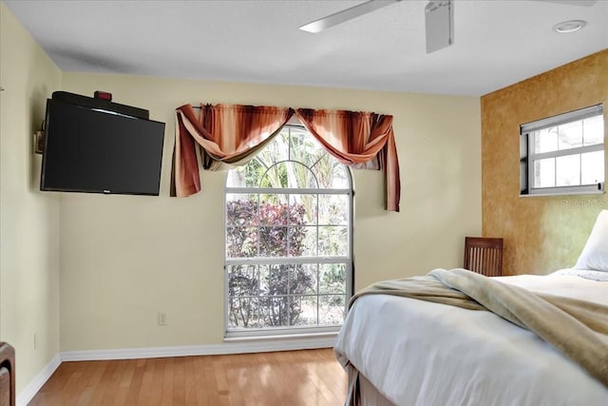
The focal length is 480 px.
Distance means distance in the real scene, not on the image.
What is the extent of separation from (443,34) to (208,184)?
2.58 metres

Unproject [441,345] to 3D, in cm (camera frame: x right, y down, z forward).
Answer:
(55, 57, 193)

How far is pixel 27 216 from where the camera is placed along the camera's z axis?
316cm

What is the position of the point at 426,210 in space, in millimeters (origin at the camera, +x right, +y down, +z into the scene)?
(1184, 74, 4684)

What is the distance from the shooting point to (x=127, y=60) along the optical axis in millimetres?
3670

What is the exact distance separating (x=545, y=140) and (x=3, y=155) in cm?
401

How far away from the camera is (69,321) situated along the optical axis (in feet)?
12.9

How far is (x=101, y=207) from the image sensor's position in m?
4.00

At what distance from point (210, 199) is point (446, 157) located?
230 cm

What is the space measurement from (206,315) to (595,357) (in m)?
3.30

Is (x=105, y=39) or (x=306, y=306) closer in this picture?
(x=105, y=39)

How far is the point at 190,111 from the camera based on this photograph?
13.4 ft

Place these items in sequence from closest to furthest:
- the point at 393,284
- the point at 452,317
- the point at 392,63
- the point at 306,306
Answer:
the point at 452,317, the point at 393,284, the point at 392,63, the point at 306,306

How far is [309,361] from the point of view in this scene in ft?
13.1

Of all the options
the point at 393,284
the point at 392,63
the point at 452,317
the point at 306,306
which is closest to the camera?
the point at 452,317

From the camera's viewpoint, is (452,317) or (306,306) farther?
(306,306)

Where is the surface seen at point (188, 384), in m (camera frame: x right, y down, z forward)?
(-0.82, 1.29, 3.43)

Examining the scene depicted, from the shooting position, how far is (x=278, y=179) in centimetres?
443

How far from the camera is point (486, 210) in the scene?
186 inches

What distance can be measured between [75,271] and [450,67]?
3463 mm

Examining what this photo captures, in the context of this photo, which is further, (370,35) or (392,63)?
(392,63)

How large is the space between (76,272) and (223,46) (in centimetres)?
218

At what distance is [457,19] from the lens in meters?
2.92
